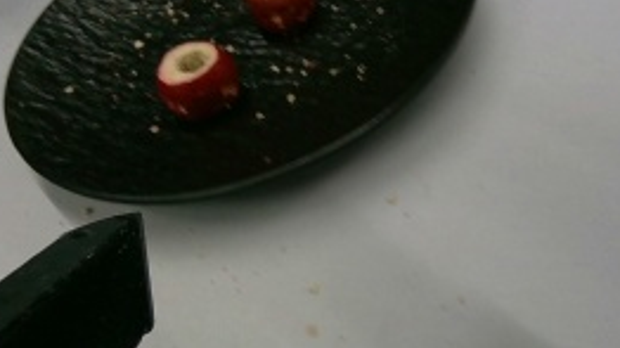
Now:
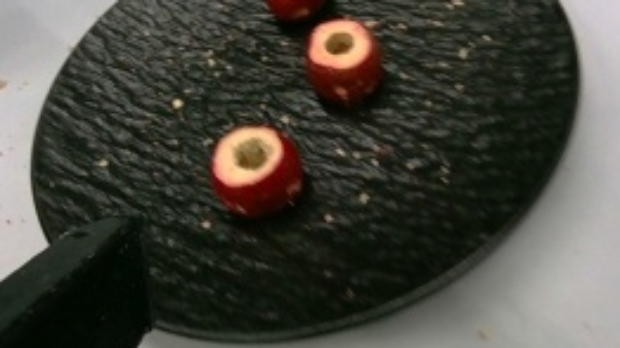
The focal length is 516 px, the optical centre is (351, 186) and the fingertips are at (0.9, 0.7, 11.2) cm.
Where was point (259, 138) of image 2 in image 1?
[199, 50]
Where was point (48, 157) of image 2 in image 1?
[20, 85]
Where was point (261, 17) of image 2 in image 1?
out of view
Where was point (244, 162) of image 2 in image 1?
[185, 68]
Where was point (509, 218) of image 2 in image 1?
[408, 92]
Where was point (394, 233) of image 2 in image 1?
[312, 119]
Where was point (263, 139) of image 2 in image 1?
[202, 50]
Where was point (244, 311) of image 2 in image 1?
[177, 181]
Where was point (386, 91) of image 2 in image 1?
[319, 21]
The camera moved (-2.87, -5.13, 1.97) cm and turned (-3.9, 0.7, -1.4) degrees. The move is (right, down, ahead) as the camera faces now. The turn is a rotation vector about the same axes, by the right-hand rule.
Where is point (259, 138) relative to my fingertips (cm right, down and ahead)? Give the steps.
In image 1: (199, 50)
Lens distortion: small
Without the rotation = (199, 50) rotated by (3.9, -0.7, 1.4) degrees = (193, 7)
Disparity in y = 7 - 138 = -131 px
Pixels from centre = 7 - 186 = -179 px
Depth = (focal length * move down - pixels from centre * move ahead) / disparity = (516 * (-5.13) - (-179) * 1.97) / (-131) = (-2647.08 - (-352.63)) / (-131) = -2294.45 / (-131) = 17.5 cm
Right of the camera = (x - centre x) * depth / focal length = (259 - 351) * 17.5 / 516 = -3.1 cm
Down from the camera = (y - centre y) * depth / focal length = (138 - 186) * 17.5 / 516 = -1.6 cm
Offset = (right, down, depth) - fingertips = (-3.1, -1.6, 17.5) - (0.9, 0.7, 11.2) = (-4.0, -2.3, 6.3) cm
Would closing now pinch that exact spot? no
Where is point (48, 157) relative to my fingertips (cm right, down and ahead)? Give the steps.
In image 1: (20, 85)
Lens distortion: small
Without the rotation = (20, 85) rotated by (3.9, -0.7, 1.4) degrees = (9, 39)
Disparity in y = 39 - 157 = -118 px
Pixels from centre = 39 - 186 = -147 px
Depth = (focal length * move down - pixels from centre * move ahead) / disparity = (516 * (-5.13) - (-147) * 1.97) / (-118) = (-2647.08 - (-289.59)) / (-118) = -2357.49 / (-118) = 20.0 cm
Right of the camera = (x - centre x) * depth / focal length = (48 - 351) * 20.0 / 516 = -11.7 cm
Down from the camera = (y - centre y) * depth / focal length = (157 - 186) * 20.0 / 516 = -1.1 cm
Offset = (right, down, depth) - fingertips = (-11.7, -1.1, 20.0) - (0.9, 0.7, 11.2) = (-12.6, -1.8, 8.8) cm
Would closing now pinch that exact spot? no
